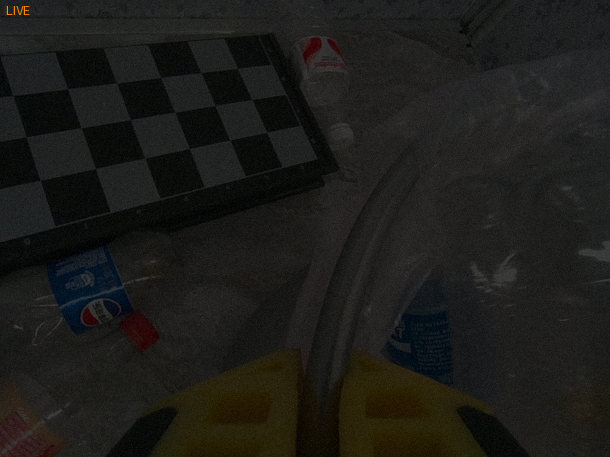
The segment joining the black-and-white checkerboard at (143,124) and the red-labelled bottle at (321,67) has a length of 0.195 metres.
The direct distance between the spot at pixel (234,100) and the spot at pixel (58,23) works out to 0.211 metres.
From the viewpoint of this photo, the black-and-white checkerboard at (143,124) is 0.334 metres away.
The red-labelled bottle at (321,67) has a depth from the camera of 0.404 metres.
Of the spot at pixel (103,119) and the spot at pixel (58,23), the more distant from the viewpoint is the spot at pixel (58,23).
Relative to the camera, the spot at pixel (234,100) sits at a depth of 0.375 metres.
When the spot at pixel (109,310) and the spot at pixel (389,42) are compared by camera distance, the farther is the spot at pixel (389,42).
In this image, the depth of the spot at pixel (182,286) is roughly 0.341 metres.
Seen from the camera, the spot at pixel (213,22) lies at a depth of 0.468 metres.
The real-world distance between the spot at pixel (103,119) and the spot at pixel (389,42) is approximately 0.420 metres.
